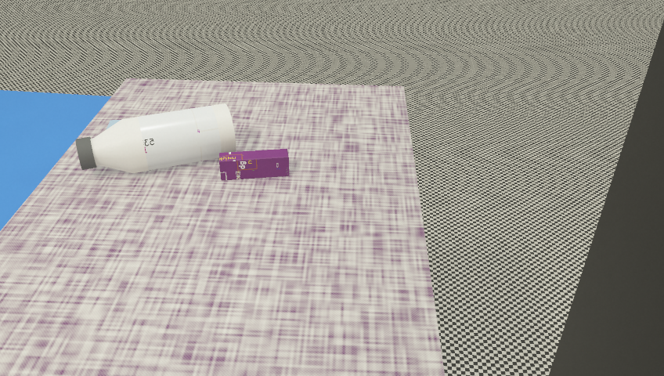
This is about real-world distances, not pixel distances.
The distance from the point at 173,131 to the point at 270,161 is 0.096m.
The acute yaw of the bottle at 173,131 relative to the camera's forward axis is 68°.
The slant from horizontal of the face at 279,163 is 90°.
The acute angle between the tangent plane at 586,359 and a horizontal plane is 90°.
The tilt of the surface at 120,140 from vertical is 38°.
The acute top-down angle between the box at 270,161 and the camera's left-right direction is 9°.
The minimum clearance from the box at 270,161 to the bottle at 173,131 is 0.009m.
